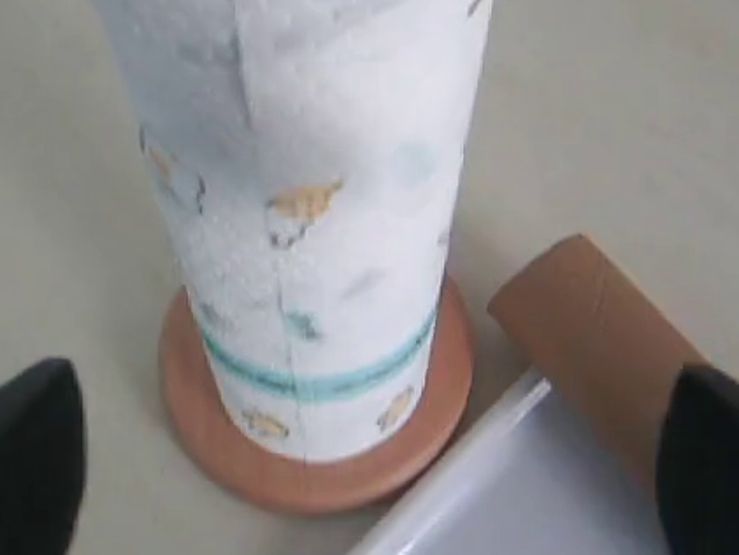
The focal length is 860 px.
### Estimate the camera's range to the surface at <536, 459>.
35.2 cm

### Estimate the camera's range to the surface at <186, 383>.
33.9 cm

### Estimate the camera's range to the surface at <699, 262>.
40.0 cm

